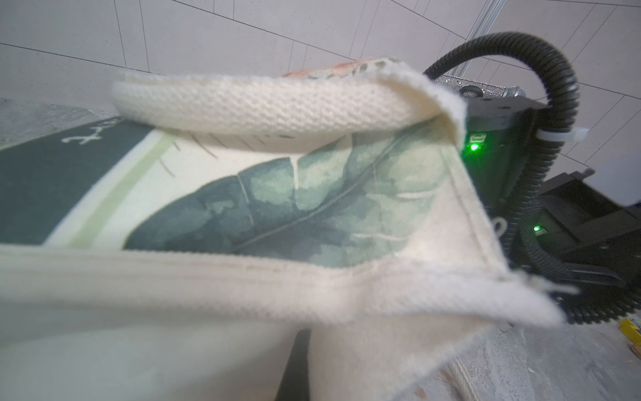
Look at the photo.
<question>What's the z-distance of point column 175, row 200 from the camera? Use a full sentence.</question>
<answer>In this image, the depth of point column 175, row 200 is roughly 6.9 centimetres.</answer>
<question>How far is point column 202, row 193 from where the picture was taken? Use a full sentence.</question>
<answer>In this image, the depth of point column 202, row 193 is roughly 7.2 centimetres.</answer>
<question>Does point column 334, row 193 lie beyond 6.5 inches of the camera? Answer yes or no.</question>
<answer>No.</answer>
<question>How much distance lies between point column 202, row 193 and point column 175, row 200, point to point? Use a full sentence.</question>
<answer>The segment joining point column 202, row 193 and point column 175, row 200 has a length of 0.8 centimetres.</answer>
